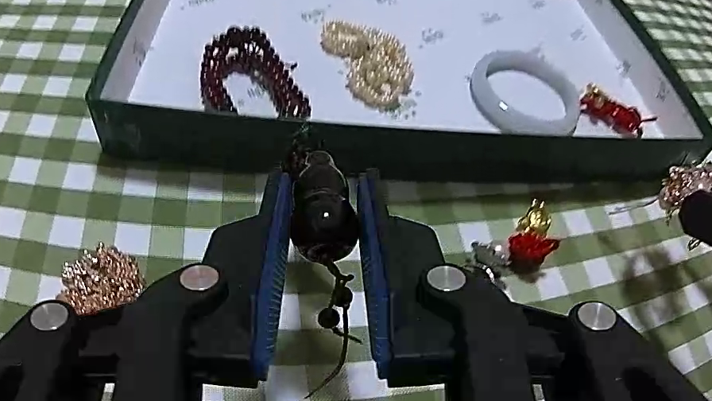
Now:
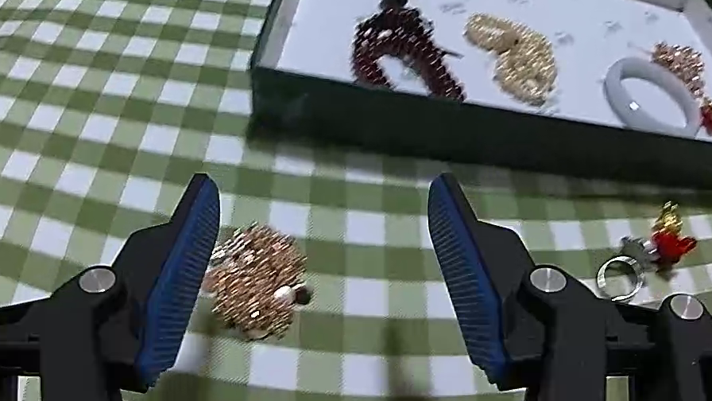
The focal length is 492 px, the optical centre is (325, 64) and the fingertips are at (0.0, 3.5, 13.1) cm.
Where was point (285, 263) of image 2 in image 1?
[123, 280]
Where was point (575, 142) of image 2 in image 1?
[420, 149]
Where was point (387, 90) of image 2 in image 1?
[223, 111]
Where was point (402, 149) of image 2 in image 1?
[242, 166]
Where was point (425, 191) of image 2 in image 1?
[259, 206]
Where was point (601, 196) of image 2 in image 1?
[459, 199]
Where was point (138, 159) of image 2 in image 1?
[7, 190]
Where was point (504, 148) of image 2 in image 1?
[348, 159]
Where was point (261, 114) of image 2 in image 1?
[107, 143]
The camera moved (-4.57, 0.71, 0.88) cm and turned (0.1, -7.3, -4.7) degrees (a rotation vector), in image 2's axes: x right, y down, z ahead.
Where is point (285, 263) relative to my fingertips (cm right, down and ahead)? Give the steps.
Match in image 1: (123, 280)
Lens distortion: too large to triangulate
Depth by eye ≈ 15.9 cm
Right of the camera ≈ -1.4 cm
Down from the camera ≈ 6.8 cm
From the fingertips = (right, down, depth) - fingertips = (-1.4, 6.8, 15.9) - (0.0, 3.5, 13.1) = (-1.4, 3.3, 2.8) cm
If I closed now, would that point be between the fingertips? no
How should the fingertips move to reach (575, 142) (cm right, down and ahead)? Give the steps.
Match in image 1: (420, 149)
Lens distortion: too large to triangulate
Depth by eye ≈ 18.6 cm
Right of the camera ≈ 10.5 cm
Down from the camera ≈ 3.3 cm
From the fingertips = (right, down, depth) - fingertips = (10.5, 3.3, 18.6) - (0.0, 3.5, 13.1) = (10.5, -0.2, 5.5) cm
If I closed now, would that point be between the fingertips? no
